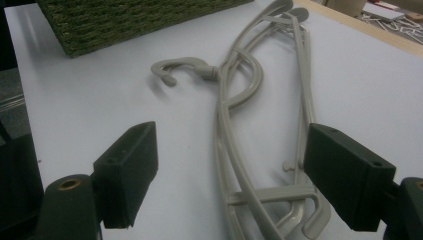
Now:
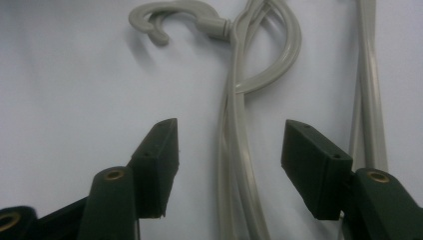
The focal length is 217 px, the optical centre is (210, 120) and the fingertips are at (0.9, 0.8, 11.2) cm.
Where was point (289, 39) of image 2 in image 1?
[255, 74]
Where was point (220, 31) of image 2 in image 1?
[210, 73]
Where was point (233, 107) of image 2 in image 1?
[222, 116]
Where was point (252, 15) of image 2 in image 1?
[231, 63]
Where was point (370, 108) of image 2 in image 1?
[309, 117]
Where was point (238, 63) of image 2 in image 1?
[223, 91]
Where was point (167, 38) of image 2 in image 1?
[175, 81]
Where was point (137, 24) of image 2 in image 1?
[156, 71]
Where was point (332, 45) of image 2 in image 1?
[285, 79]
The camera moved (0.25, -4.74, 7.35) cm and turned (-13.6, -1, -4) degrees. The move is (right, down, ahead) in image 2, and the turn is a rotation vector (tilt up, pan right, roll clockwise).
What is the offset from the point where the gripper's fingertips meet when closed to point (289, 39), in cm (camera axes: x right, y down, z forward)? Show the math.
Same point in image 1: (255, 74)
Lens distortion: small
With the camera's turn undone = (255, 74) rotated by (13.6, 1, 4) degrees = (268, 20)
Shift in x = 268 - 289 = -21 px
Pixels from centre = 268 - 210 = 58 px
Depth = (focal length × move right - pixels from centre × move ahead) / shift = (217 × 0.25 - 58 × 7.35) / (-21) = (54.25 - 426.3) / (-21) = -372.05 / (-21) = 17.7 cm
Right of the camera = (x - centre x) × depth / focal length = (289 - 210) × 17.7 / 217 = 6.4 cm
Down from the camera = (y - centre y) × depth / focal length = (39 - 120) × 17.7 / 217 = -6.6 cm
From the fingertips = (right, down, depth) - fingertips = (6.4, -6.6, 17.7) - (0.9, 0.8, 11.2) = (5.5, -7.4, 6.5) cm
Between the fingers? no
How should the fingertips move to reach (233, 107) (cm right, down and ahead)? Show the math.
Same point in image 1: (222, 116)
Lens distortion: small
With the camera's turn undone = (222, 116) rotated by (13.6, 1, 4) degrees = (228, 64)
Shift in y = 64 - 107 = -43 px
Pixels from centre = 64 - 120 = -56 px
Depth = (focal length × move down - pixels from centre × move ahead) / shift = (217 × (-4.74) - (-56) × 7.35) / (-43) = (-1028.58 - (-411.6)) / (-43) = -616.98 / (-43) = 14.3 cm
Right of the camera = (x - centre x) × depth / focal length = (233 - 210) × 14.3 / 217 = 1.5 cm
Down from the camera = (y - centre y) × depth / focal length = (107 - 120) × 14.3 / 217 = -0.9 cm
From the fingertips = (right, down, depth) - fingertips = (1.5, -0.9, 14.3) - (0.9, 0.8, 11.2) = (0.6, -1.7, 3.1) cm
Between the fingers? no
